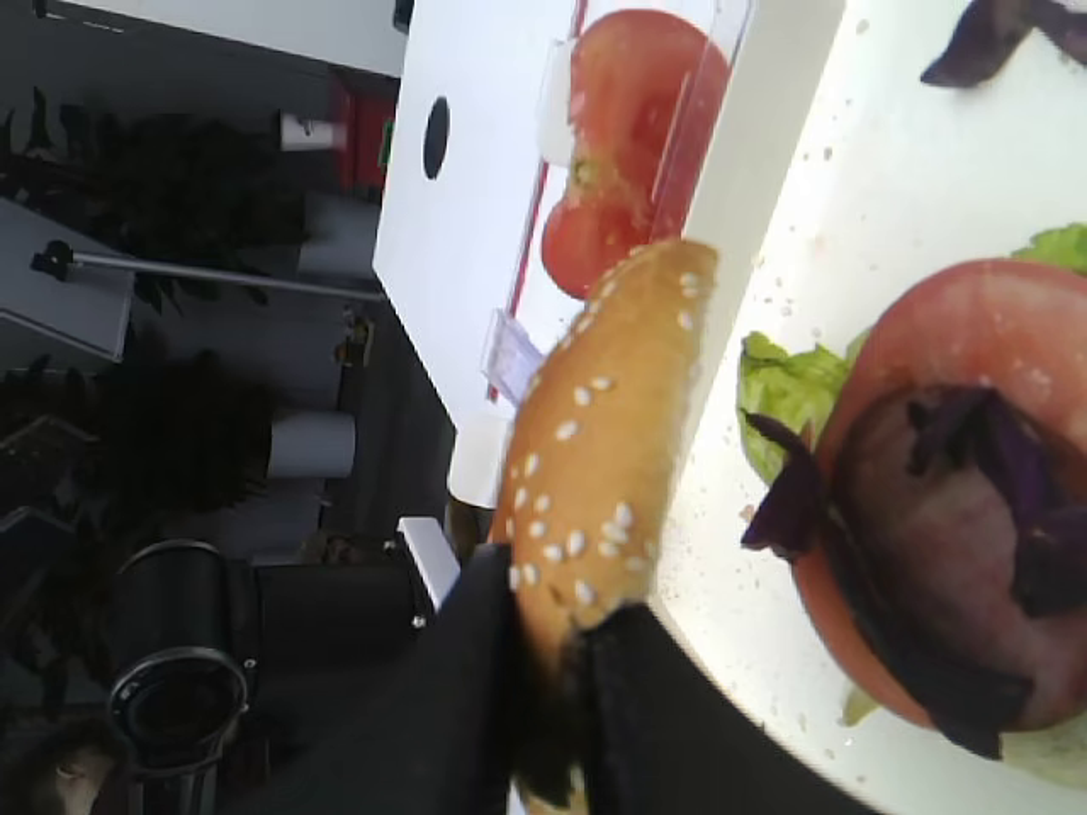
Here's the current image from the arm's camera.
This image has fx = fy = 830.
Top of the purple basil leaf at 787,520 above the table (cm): 4
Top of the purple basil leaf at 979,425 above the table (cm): 4
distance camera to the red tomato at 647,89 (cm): 26
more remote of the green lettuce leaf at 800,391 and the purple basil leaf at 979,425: green lettuce leaf
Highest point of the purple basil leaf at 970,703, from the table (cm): 4
